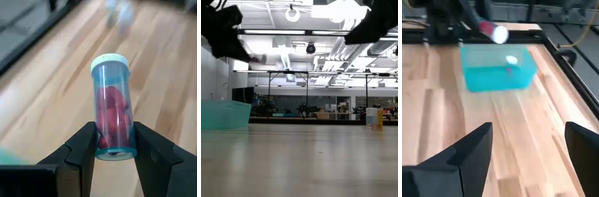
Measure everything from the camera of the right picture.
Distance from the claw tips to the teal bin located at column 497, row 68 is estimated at 0.329 metres.
